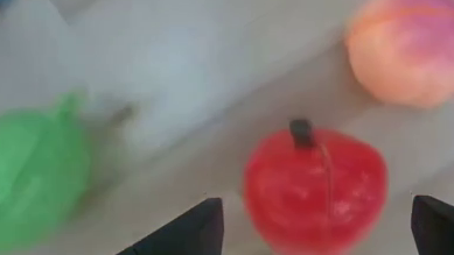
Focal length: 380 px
Input: To reach the peach-coloured round toy fruit at (414, 42) from the image centre, should the gripper move towards or away from the image's left edge?
Output: away from
Input: Suppose a fan blew on the peach-coloured round toy fruit at (414, 42) from the side that faces away from the centre of the picture. Which way would it get pushed, left or right?
Output: left
